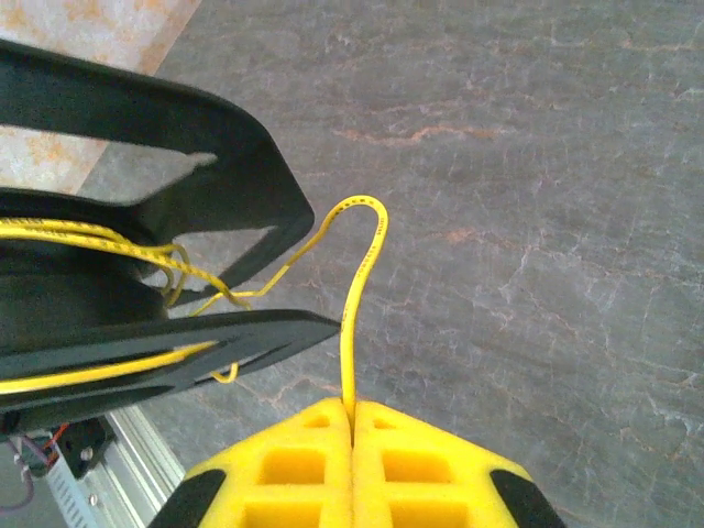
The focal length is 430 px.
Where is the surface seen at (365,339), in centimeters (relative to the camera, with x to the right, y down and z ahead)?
(0.9, 7.3, 39.7)

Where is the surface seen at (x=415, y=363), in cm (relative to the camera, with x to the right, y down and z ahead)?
(5.1, 8.9, 37.3)

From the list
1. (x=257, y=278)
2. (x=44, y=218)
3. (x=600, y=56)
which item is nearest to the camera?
(x=44, y=218)

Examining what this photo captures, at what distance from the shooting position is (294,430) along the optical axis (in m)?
0.076

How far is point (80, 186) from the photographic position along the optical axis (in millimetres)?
685

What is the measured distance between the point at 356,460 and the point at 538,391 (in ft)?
0.994

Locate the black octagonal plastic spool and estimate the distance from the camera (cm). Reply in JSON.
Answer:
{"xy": [143, 330], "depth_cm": 9.5}

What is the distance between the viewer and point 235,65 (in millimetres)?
569

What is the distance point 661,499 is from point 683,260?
164mm

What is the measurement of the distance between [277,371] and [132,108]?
1.167ft

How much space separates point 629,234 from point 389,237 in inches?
7.75

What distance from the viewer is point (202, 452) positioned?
449mm

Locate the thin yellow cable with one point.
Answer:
(351, 330)

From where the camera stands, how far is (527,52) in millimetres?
397

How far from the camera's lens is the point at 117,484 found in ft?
1.592

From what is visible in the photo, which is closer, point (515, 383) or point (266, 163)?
point (266, 163)

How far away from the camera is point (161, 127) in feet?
0.379

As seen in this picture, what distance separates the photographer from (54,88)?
0.314 feet

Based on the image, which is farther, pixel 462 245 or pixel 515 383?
pixel 462 245
